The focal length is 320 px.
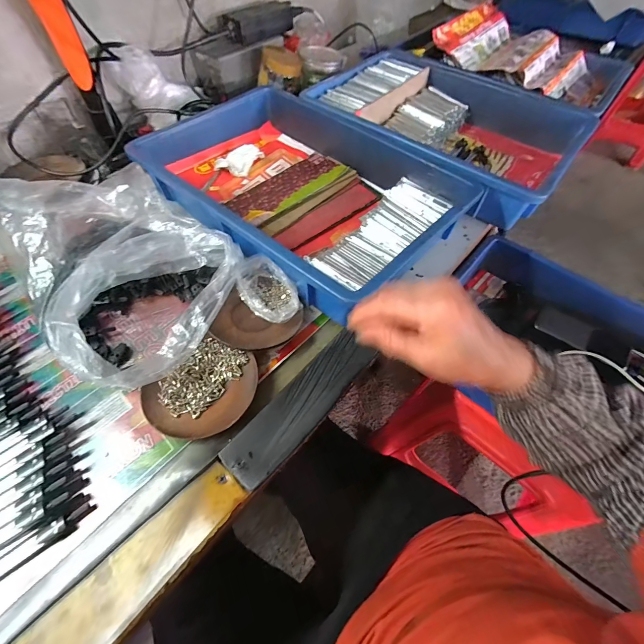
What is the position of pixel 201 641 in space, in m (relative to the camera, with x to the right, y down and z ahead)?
(-0.135, 0.359, 0.354)

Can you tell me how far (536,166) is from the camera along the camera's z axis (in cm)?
58.1

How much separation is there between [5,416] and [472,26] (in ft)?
3.417

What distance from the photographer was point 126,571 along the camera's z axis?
0.841 feet

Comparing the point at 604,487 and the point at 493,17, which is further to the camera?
the point at 493,17

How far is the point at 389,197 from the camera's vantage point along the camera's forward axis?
475mm

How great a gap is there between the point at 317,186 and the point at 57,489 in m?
0.483

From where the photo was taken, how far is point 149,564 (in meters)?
0.258

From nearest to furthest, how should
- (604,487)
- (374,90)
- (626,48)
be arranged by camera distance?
(604,487) < (374,90) < (626,48)

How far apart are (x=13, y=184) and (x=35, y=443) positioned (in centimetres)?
30.6

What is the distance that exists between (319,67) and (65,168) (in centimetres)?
48.0

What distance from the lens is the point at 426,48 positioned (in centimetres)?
68.1

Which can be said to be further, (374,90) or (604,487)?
(374,90)

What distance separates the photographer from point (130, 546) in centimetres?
26.5

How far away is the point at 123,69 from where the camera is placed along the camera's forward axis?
51.2cm

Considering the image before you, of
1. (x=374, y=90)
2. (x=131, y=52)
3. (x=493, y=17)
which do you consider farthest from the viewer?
(x=493, y=17)

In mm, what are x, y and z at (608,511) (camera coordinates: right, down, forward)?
(243, 161, 267)

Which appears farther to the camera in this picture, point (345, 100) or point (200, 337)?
point (345, 100)

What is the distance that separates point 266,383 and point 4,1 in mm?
594

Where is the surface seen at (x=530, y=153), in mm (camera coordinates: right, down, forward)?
(404, -326, 611)

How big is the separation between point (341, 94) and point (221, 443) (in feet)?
2.007

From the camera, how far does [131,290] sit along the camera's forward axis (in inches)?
15.46

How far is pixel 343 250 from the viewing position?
435 millimetres
